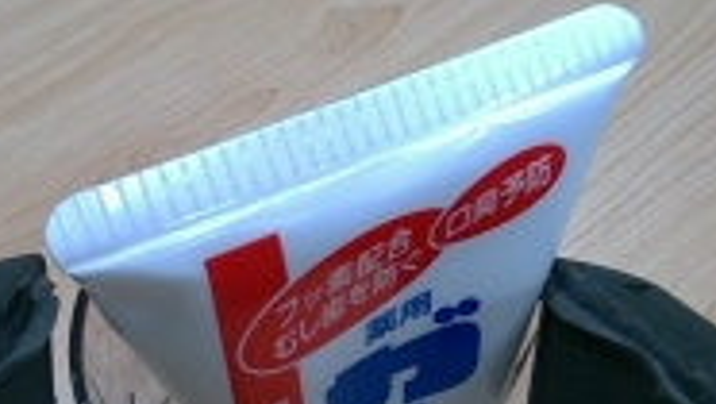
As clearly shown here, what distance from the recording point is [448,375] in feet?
0.281

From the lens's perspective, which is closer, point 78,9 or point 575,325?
point 575,325

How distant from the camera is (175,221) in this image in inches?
2.30

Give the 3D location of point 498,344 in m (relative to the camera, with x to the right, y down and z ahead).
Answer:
(0.014, 0.014, 0.086)

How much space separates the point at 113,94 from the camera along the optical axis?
29.8 centimetres

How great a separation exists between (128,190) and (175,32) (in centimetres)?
27.8

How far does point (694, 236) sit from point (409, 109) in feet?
0.726

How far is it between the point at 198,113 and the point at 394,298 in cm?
23.2

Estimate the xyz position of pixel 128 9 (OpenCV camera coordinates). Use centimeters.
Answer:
(-9.2, -7.7, 32.9)

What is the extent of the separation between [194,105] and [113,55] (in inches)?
1.66

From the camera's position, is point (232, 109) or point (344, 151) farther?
point (232, 109)

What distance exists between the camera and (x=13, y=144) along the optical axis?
0.916ft

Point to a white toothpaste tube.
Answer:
(367, 332)

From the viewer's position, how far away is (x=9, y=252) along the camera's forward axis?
0.250 m

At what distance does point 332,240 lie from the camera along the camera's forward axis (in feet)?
0.236

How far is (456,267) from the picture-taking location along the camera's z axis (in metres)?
0.082

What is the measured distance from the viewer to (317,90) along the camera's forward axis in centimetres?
30.8

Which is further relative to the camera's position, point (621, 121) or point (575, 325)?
point (621, 121)
